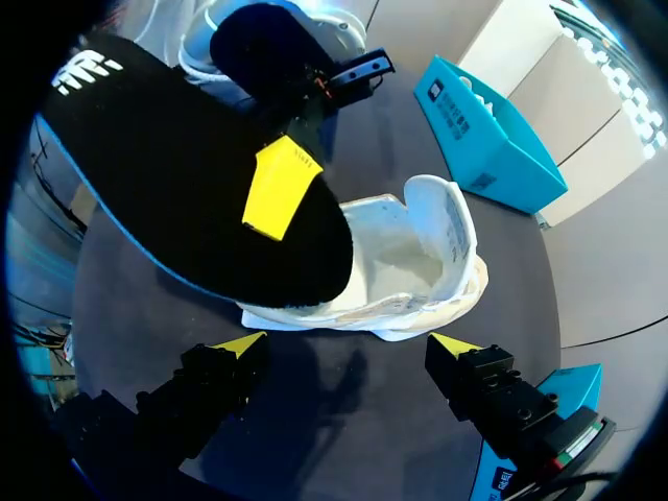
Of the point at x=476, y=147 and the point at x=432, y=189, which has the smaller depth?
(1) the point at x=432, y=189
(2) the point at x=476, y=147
(1)
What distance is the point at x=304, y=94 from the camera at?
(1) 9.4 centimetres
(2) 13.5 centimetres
(1)
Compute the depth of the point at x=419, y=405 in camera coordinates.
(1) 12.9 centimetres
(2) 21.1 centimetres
(2)
